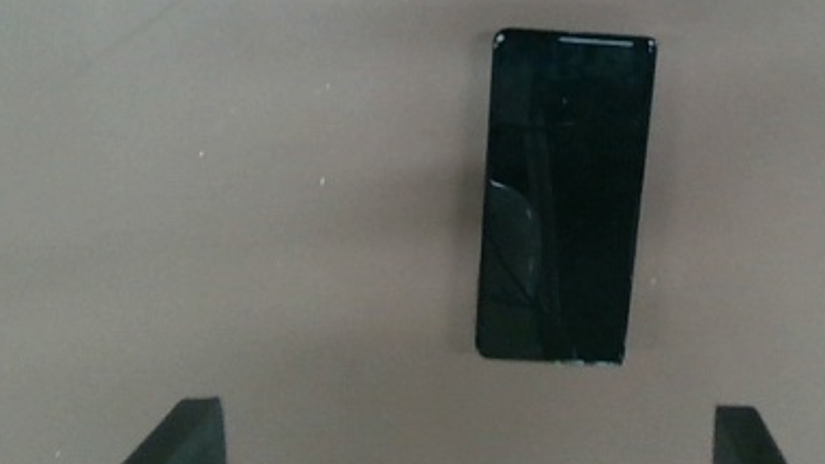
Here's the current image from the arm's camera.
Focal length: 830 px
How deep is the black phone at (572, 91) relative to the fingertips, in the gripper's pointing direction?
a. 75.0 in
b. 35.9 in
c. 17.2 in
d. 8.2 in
d
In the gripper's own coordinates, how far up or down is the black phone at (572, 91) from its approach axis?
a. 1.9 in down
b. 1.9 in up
b
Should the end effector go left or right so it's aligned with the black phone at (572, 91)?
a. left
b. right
b
